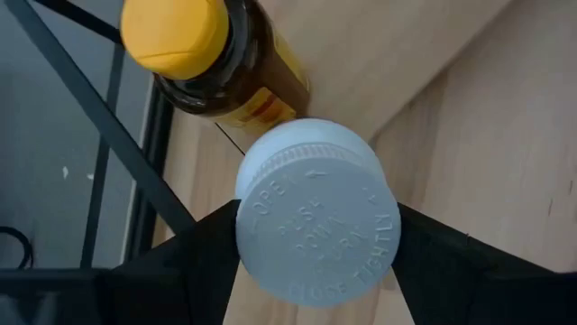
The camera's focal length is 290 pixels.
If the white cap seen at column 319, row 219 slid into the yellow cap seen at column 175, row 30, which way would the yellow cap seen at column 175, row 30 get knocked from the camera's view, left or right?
left
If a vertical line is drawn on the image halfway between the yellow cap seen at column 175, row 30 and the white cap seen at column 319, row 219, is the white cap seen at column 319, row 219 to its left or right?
right
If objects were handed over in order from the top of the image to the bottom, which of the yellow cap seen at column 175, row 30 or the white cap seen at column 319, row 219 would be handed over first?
the yellow cap
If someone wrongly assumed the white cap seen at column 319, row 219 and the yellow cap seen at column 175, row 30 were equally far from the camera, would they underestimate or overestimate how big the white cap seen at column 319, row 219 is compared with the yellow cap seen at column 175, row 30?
overestimate
